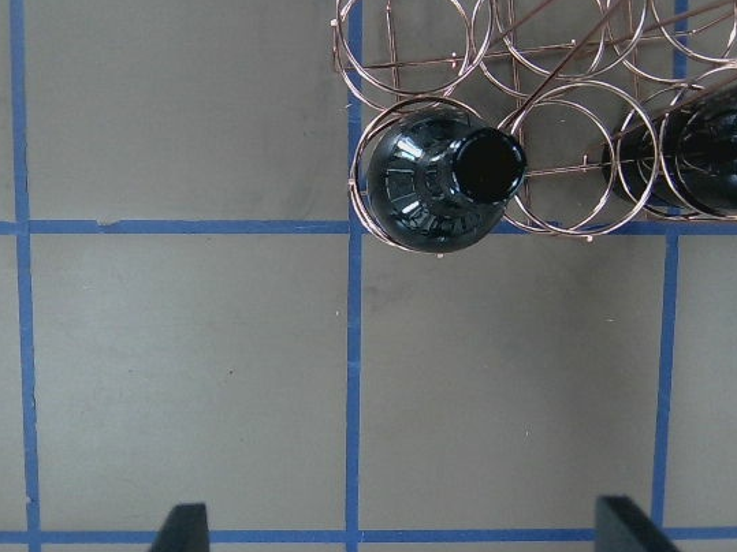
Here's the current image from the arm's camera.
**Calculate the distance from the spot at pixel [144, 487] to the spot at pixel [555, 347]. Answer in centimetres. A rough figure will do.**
They're about 33 centimetres apart.

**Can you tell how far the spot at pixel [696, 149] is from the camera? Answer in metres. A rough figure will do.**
0.34 metres from the camera.

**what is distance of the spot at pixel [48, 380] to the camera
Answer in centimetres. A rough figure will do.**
It's about 47 centimetres away.

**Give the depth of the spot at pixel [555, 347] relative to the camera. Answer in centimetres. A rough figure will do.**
Close to 48 centimetres.

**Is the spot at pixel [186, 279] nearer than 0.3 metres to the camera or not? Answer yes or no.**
No.

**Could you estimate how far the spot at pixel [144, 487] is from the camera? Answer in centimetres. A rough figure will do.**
Roughly 48 centimetres.

